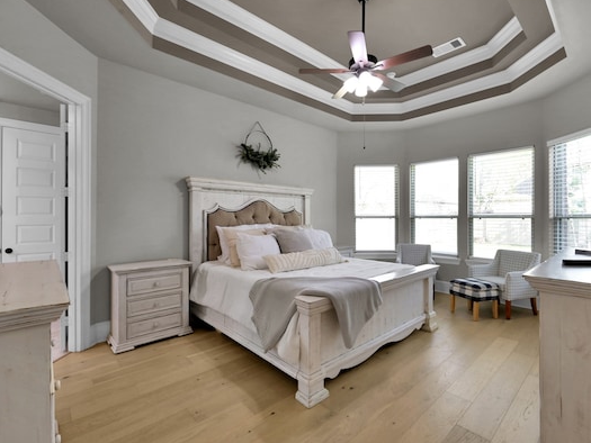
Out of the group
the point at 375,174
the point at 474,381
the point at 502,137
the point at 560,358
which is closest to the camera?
the point at 560,358

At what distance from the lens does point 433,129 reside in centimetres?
483

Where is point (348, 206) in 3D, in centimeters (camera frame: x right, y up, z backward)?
(91, 26, -525)

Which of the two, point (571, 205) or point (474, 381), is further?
point (571, 205)

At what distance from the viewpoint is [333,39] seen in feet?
10.4

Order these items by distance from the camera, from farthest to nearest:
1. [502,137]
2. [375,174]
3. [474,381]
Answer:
[375,174] > [502,137] > [474,381]

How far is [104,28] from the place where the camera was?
7.86ft

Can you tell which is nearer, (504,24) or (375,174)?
(504,24)

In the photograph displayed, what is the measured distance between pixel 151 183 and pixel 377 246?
3.64m

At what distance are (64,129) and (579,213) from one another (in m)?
5.23

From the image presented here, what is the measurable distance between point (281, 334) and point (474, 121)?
419cm

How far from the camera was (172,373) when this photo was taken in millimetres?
2384

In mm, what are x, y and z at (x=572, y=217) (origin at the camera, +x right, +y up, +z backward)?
(3141, 46, -3403)

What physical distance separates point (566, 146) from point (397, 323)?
2908mm

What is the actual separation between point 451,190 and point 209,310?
3888mm

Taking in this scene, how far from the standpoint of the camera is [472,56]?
3473 mm

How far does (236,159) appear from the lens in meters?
3.88

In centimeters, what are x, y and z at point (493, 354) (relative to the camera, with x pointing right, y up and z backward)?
(171, -115, -262)

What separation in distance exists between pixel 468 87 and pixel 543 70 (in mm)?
896

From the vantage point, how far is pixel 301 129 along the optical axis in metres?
4.65

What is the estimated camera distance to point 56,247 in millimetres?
3563

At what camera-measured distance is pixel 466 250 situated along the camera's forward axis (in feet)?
14.8

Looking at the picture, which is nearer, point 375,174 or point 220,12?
point 220,12
